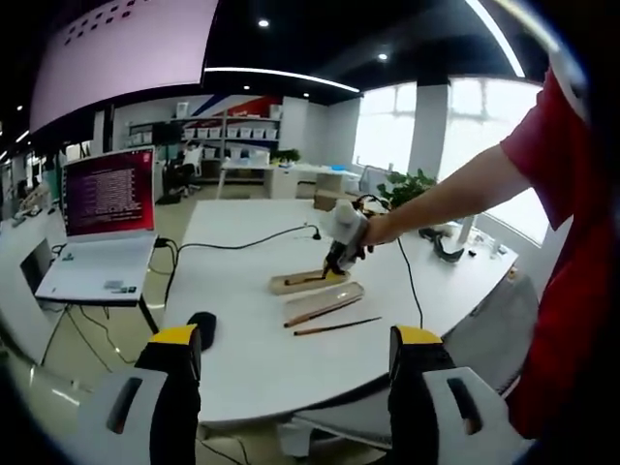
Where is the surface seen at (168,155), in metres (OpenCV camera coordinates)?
(-2.683, -1.588, 3.226)

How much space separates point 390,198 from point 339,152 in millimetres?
4695

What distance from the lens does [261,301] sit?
47.9cm

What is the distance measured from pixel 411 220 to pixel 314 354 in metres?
0.318

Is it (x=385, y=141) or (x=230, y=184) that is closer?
(x=385, y=141)

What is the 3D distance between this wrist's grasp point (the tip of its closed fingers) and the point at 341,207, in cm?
26.3

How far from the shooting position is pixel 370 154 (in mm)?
4122

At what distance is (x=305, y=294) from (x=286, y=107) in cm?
614.3

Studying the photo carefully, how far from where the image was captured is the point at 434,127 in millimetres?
2335

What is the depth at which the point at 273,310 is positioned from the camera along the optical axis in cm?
45.8

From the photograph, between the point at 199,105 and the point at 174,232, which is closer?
the point at 174,232

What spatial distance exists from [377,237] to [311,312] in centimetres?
23.2

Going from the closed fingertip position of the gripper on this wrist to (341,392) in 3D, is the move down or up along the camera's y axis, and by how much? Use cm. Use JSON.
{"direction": "down", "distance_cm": 22.7}

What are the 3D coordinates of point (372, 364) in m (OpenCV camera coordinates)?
(0.141, 0.261, 0.335)

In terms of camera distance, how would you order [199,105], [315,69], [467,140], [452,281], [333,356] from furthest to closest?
1. [199,105]
2. [315,69]
3. [467,140]
4. [452,281]
5. [333,356]

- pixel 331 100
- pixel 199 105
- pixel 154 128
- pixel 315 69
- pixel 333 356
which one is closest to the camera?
pixel 333 356

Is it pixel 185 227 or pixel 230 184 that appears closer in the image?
pixel 185 227

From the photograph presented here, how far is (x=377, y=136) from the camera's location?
3.836 meters

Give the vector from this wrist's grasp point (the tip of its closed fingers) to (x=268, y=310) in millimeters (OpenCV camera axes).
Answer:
(-77, 127, 332)

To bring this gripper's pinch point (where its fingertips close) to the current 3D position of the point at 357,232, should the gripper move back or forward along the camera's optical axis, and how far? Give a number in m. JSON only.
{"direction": "forward", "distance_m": 0.255}

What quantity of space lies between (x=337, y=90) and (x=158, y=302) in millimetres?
6026

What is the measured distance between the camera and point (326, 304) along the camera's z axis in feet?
1.623

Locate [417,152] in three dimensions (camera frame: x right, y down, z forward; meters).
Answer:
(1.866, -1.345, 2.771)

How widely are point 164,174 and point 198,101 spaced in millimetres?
2756

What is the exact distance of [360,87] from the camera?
154.04 inches

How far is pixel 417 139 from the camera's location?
272.3 cm

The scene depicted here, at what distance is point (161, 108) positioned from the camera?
4.096m
